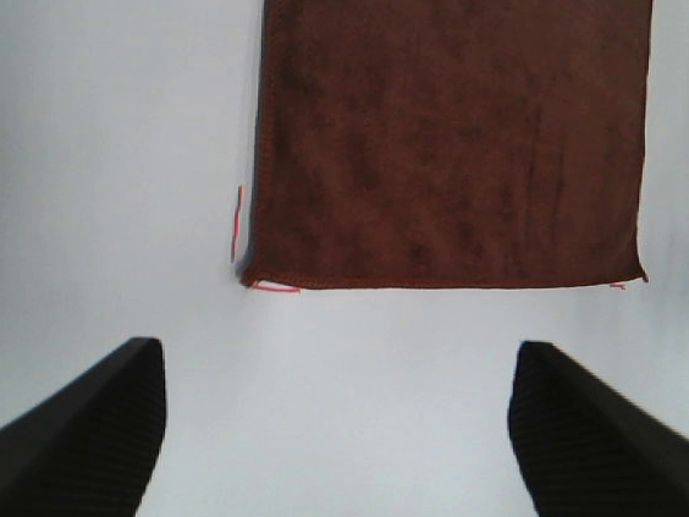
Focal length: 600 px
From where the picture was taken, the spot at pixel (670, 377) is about 50.5cm away.
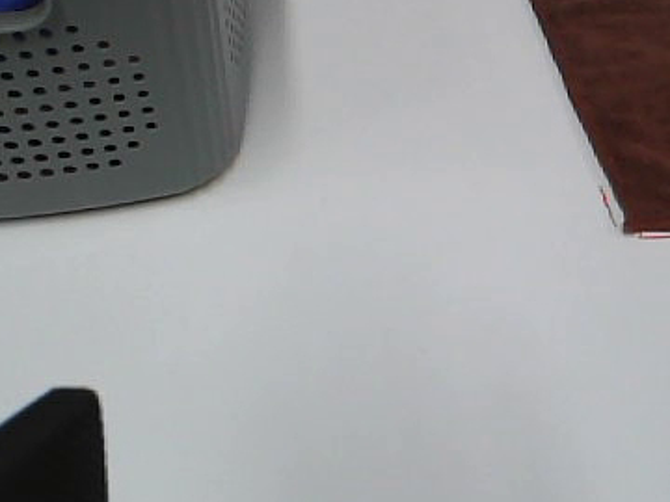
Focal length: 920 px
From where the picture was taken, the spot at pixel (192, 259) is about 45.8cm away.
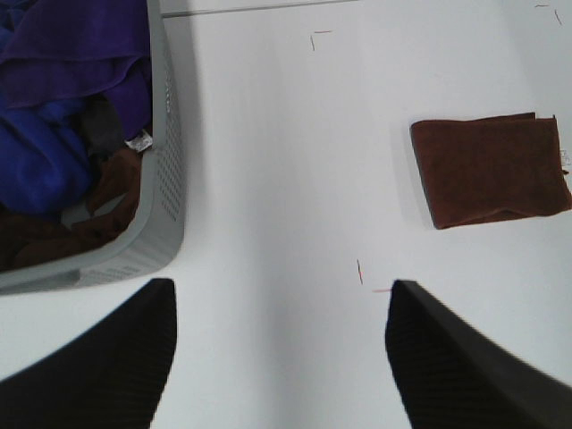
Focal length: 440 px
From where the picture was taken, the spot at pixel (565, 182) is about 53.1cm away.
